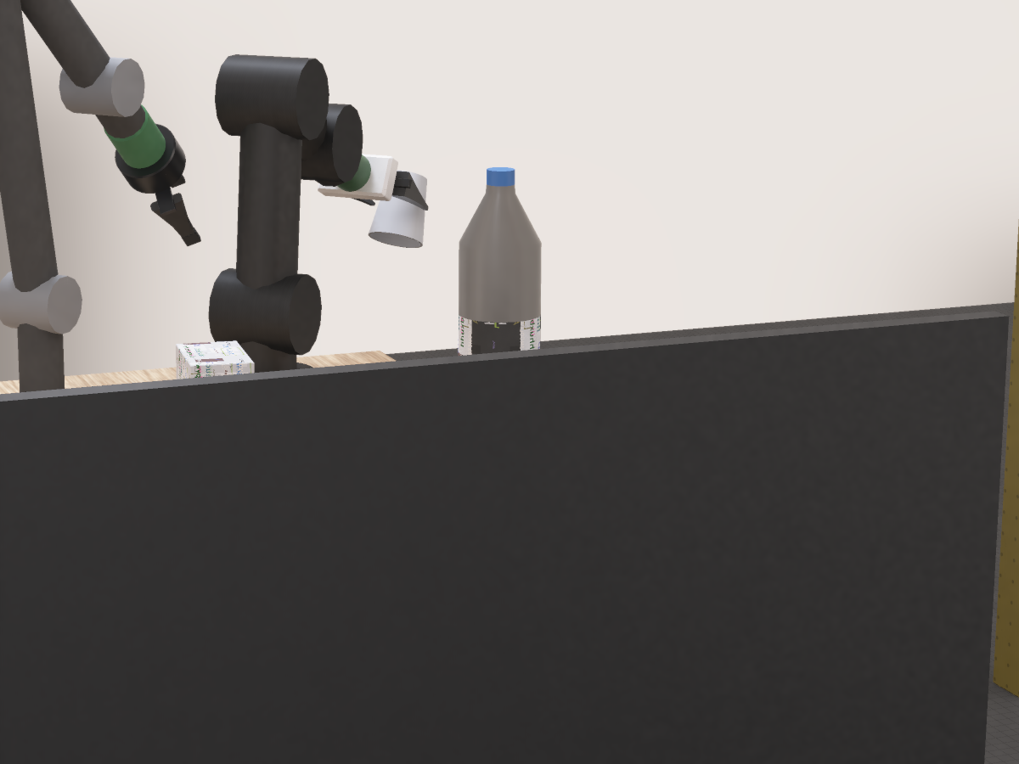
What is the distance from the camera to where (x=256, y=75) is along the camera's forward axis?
2.896 metres

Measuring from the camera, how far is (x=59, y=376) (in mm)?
2820

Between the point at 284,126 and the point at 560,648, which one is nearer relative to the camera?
the point at 560,648

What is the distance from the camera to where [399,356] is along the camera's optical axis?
7.446m

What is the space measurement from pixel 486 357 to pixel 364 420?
0.100 m

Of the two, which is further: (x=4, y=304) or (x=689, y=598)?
(x=4, y=304)

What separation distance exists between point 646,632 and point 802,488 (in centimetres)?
15.9

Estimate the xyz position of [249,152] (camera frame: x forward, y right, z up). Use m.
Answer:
(2.915, -0.297, 0.262)

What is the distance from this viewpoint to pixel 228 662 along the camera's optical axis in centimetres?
175.4

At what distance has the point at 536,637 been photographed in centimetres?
184.2

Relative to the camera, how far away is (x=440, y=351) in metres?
7.505

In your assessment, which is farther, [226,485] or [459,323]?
[459,323]

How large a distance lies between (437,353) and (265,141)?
4.581 metres

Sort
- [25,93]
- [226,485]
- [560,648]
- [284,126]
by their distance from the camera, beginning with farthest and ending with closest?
[284,126] > [25,93] > [560,648] > [226,485]

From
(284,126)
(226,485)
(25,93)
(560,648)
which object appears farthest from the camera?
(284,126)

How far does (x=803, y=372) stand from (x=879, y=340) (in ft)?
0.216

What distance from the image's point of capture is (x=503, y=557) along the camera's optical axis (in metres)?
1.818

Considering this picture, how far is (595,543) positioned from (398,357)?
18.362 feet

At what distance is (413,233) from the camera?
330.2 cm

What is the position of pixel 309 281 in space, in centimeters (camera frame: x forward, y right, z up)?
(295.3, -23.1, 11.6)

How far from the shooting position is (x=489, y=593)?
1.820m

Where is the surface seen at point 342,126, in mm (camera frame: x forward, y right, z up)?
(3049, -199, 306)

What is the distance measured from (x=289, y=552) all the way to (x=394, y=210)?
158.6 cm
